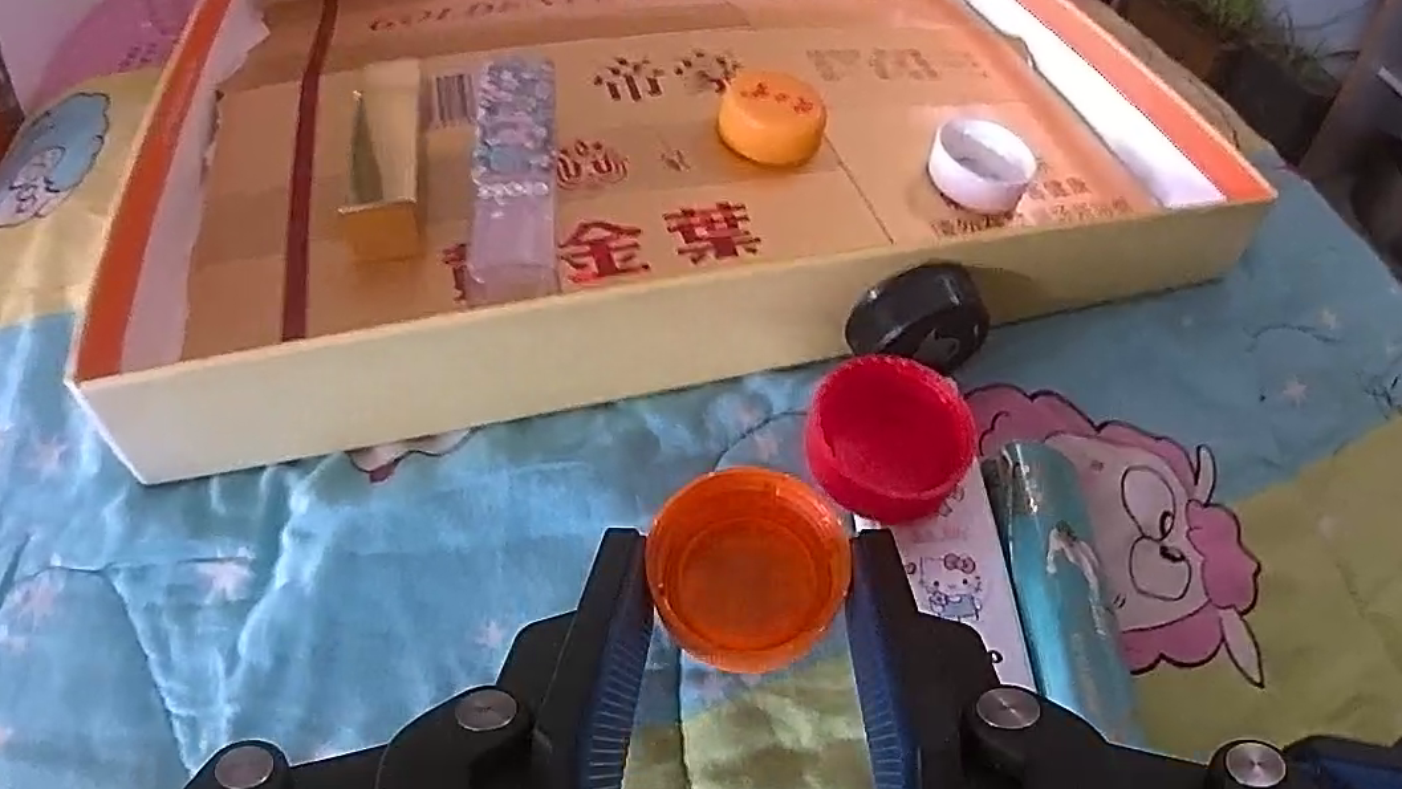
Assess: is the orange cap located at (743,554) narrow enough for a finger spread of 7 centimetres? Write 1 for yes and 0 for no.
1
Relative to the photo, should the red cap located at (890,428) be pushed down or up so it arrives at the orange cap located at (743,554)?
Down
